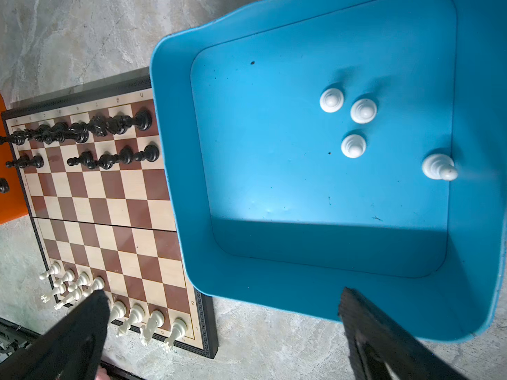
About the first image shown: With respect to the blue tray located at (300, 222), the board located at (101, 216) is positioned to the left in the frame.
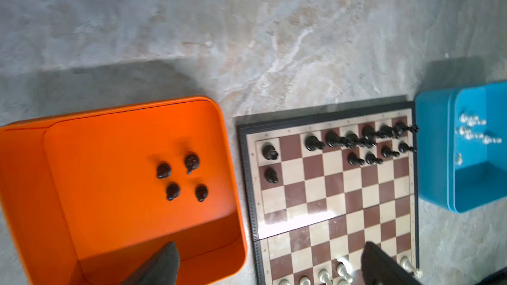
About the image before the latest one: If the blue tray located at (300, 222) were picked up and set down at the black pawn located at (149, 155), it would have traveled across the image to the left.
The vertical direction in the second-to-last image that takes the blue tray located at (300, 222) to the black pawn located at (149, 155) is up.
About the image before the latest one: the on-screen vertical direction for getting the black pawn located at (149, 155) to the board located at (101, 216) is down
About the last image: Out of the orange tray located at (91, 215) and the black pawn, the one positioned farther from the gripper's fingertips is the orange tray.
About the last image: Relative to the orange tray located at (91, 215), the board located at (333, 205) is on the right in the image.
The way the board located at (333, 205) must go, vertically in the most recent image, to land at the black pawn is up.
